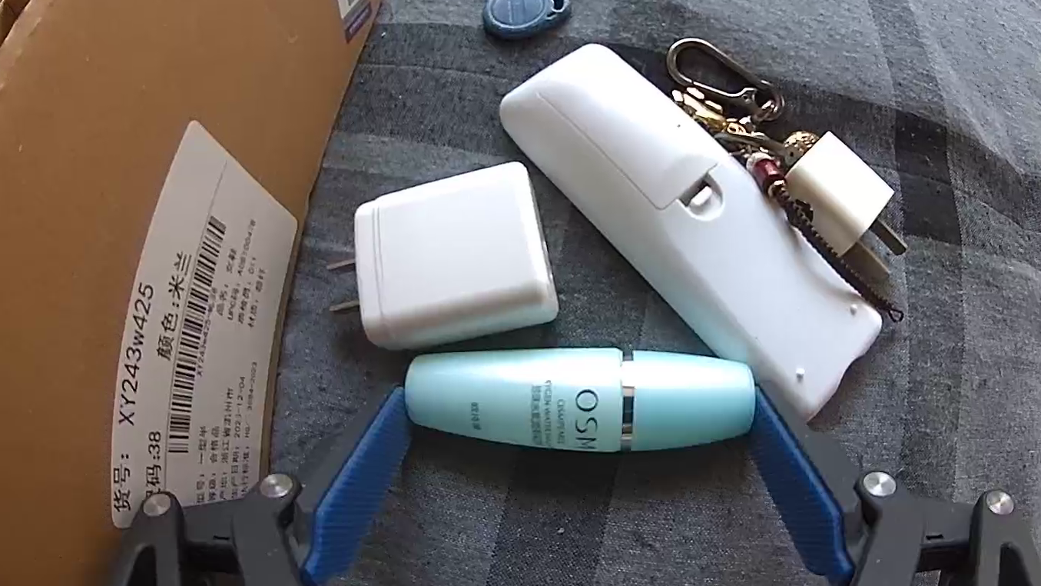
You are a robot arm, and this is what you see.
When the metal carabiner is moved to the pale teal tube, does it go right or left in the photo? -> Left.
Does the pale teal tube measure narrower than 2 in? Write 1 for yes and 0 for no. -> 1
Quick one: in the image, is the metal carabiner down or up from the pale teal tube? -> Up.
